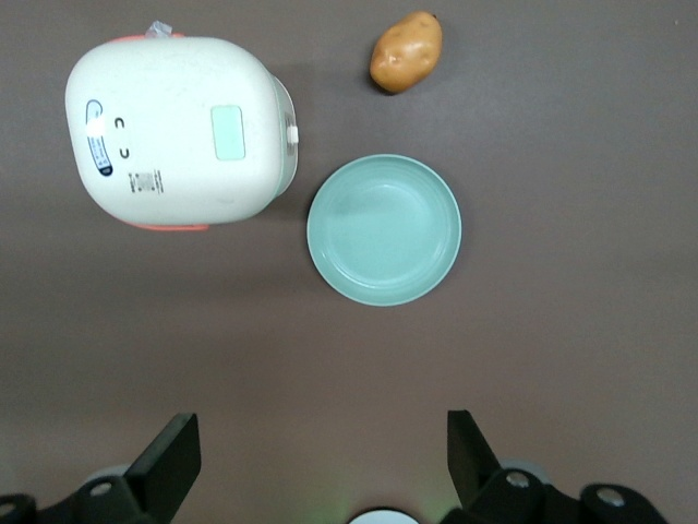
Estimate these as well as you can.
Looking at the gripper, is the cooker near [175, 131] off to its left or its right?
left

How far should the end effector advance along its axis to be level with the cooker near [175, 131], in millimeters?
approximately 220 mm

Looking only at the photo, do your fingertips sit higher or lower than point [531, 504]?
higher

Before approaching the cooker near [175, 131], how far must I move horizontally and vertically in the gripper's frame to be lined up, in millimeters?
left 144 mm, then up 138 mm

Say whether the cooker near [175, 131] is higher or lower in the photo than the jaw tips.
higher

